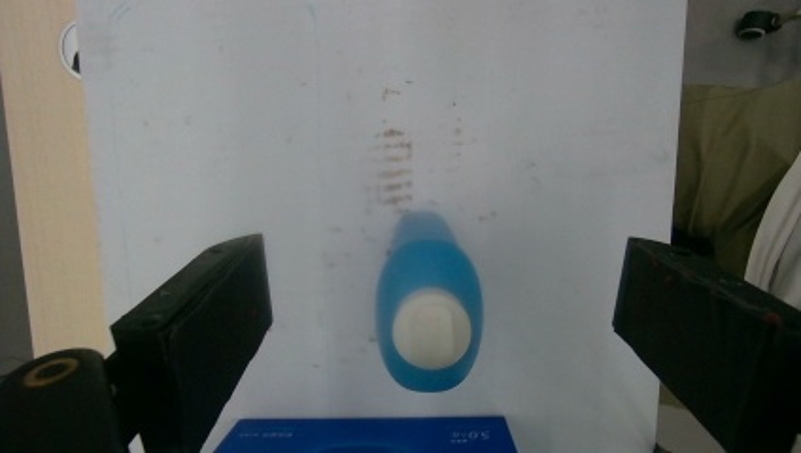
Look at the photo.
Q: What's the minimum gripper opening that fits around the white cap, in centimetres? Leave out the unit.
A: 3.2
